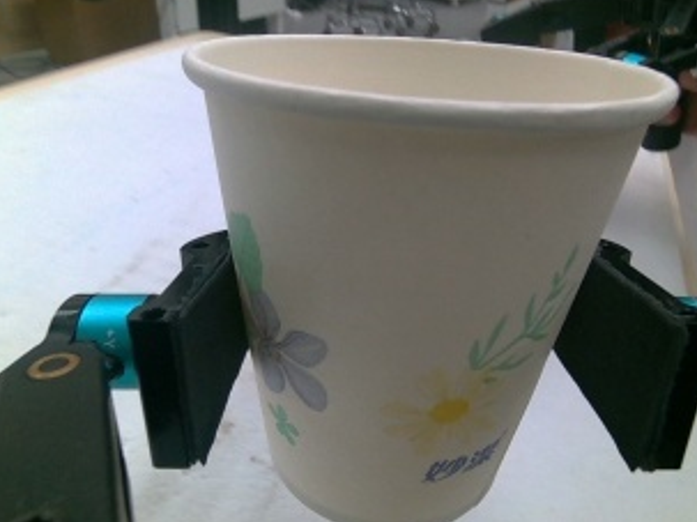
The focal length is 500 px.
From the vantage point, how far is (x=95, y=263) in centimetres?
24.7

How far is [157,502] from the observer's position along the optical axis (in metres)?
0.157

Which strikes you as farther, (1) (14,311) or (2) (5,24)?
(2) (5,24)

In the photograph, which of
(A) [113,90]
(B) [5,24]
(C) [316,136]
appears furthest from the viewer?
(B) [5,24]

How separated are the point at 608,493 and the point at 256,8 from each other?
265.7 centimetres

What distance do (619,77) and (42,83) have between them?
495 mm

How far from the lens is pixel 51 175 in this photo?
31.1 centimetres

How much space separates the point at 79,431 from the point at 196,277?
0.108ft

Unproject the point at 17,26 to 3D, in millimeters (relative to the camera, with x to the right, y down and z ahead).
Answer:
(-1577, -1118, 2376)

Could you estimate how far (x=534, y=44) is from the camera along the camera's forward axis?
295mm

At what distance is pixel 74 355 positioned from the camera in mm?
67

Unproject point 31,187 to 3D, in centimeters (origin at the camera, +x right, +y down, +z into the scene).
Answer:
(-18.9, -4.4, 29.8)

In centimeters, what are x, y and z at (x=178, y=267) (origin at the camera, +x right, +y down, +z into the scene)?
(-8.5, 0.3, 25.0)

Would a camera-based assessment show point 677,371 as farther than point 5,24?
No

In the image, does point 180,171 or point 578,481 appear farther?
point 180,171

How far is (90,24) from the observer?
222.0cm

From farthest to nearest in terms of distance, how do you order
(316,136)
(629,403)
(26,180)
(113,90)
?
(113,90), (26,180), (629,403), (316,136)

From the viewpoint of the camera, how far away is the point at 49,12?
2.224m

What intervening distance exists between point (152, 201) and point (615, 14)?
287mm

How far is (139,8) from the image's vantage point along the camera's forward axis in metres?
2.383

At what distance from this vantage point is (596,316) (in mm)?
84

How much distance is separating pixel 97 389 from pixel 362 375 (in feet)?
0.111

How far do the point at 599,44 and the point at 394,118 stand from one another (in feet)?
0.993
